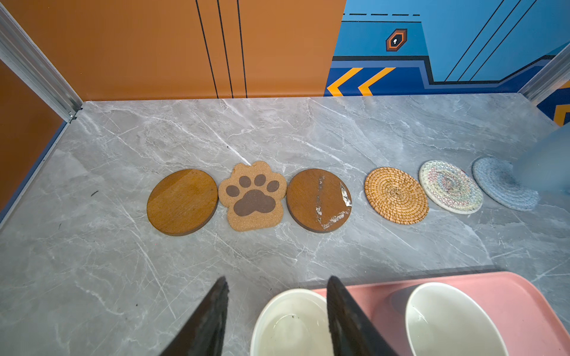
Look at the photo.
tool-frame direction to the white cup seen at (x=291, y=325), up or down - down
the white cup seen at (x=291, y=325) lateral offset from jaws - right 2 centimeters
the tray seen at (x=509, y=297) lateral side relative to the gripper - right
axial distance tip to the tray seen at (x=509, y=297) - 11 centimeters
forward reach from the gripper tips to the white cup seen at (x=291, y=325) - 8 centimeters
